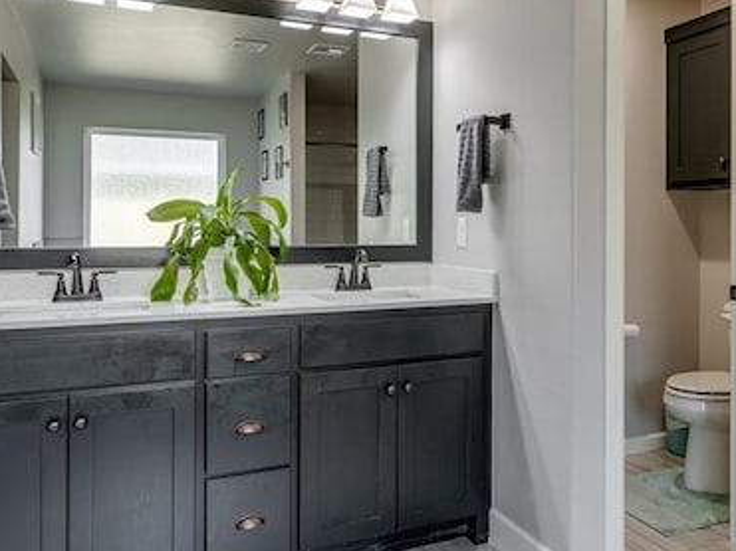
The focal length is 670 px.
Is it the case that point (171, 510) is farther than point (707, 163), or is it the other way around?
point (707, 163)

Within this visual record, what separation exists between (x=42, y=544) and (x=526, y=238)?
1764mm

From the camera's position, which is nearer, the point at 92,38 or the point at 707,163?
the point at 92,38

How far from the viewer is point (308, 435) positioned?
2332mm

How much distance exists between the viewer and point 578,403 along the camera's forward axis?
212cm

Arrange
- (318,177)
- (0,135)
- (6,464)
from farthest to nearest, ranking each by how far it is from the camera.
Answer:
(318,177), (0,135), (6,464)

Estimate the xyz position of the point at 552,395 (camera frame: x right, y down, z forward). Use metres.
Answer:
(0.61, 0.39, 2.22)

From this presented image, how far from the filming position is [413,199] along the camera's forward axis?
297 centimetres

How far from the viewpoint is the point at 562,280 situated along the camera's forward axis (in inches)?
84.1

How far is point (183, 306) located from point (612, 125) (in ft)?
5.05

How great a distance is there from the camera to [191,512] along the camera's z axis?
220cm

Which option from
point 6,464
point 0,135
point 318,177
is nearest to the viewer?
point 6,464

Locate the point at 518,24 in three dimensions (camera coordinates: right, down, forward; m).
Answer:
(0.54, -0.89, 2.30)

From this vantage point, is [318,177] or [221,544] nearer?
[221,544]

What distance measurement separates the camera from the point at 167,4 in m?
2.57

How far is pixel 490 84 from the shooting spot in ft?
8.20

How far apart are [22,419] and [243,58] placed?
1.54 metres

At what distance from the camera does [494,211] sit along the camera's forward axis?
2533mm

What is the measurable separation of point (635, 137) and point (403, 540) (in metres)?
2.29

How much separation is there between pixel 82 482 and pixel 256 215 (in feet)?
3.49

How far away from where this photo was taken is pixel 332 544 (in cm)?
238

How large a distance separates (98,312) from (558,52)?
1.68 m

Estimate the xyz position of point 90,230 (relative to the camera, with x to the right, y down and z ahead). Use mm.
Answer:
(-1026, -172, 2560)
